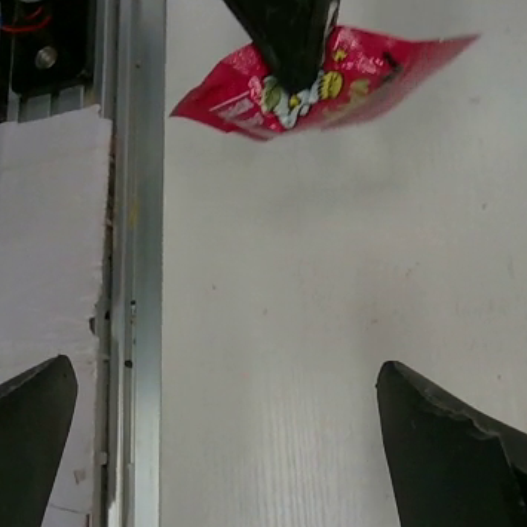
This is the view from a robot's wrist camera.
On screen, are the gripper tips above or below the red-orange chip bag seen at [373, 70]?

In the camera image, the gripper tips are below the red-orange chip bag seen at [373, 70].

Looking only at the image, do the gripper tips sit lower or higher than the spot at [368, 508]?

The gripper tips are higher in the image.

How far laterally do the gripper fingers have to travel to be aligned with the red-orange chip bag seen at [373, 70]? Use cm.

Around 5.2 centimeters right.

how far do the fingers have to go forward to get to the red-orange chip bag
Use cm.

The red-orange chip bag is 12.5 centimeters ahead.

